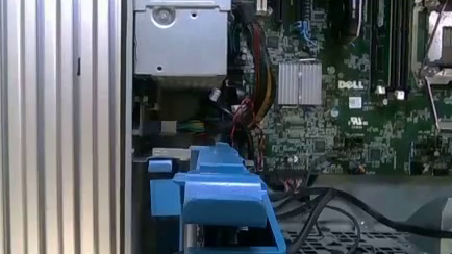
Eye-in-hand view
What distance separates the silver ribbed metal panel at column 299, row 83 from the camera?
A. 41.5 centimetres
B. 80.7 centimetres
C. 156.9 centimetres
A
